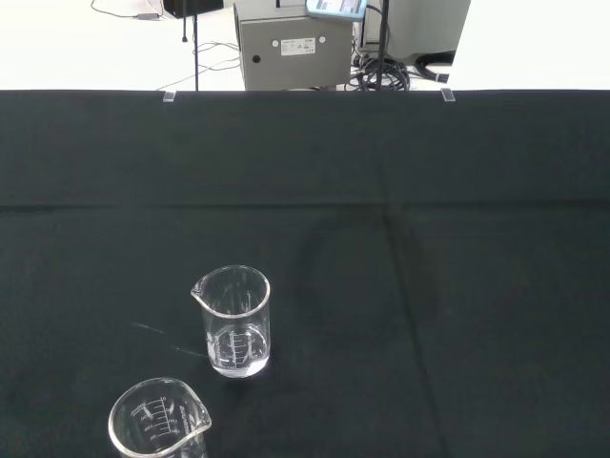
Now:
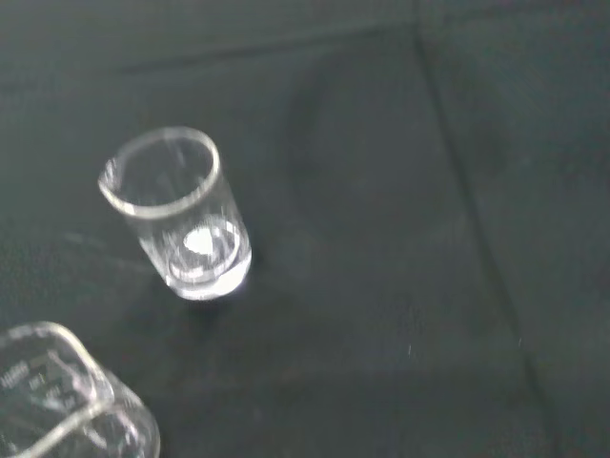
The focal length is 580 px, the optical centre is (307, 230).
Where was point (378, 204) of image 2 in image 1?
[356, 327]
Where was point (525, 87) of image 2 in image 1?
[454, 261]
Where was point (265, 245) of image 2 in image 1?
[279, 346]
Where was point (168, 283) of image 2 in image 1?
[215, 364]
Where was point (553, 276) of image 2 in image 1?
[463, 386]
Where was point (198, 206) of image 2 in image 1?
[250, 316]
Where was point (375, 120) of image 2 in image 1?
[355, 269]
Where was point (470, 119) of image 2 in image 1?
[418, 278]
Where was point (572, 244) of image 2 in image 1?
[476, 368]
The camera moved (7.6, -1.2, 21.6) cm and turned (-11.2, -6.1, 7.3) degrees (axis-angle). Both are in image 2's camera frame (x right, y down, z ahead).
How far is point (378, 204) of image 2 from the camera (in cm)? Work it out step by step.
Same point in image 1: (356, 327)
Lens distortion: small
Corrected for the turn = (356, 327) rotated by (11.2, 6.1, -7.3) degrees = (423, 203)
Parallax in x = 423 - 378 = 45 px
Pixels from centre = 423 - 307 = 116 px
Depth = (focal length * move right - pixels from centre * move ahead) / parallax = (580 * 7.6 - 116 * 21.6) / 45 = (4408 - 2505.6) / 45 = 1902.4 / 45 = 42.3 cm
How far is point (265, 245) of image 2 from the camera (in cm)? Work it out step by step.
Same point in image 1: (279, 346)
Lens distortion: small
Corrected for the turn = (279, 346) rotated by (11.2, 6.1, -7.3) degrees = (348, 230)
Parallax in x = 348 - 265 = 83 px
Pixels from centre = 348 - 307 = 41 px
Depth = (focal length * move right - pixels from centre * move ahead) / parallax = (580 * 7.6 - 41 * 21.6) / 83 = (4408 - 885.6) / 83 = 3522.4 / 83 = 42.4 cm
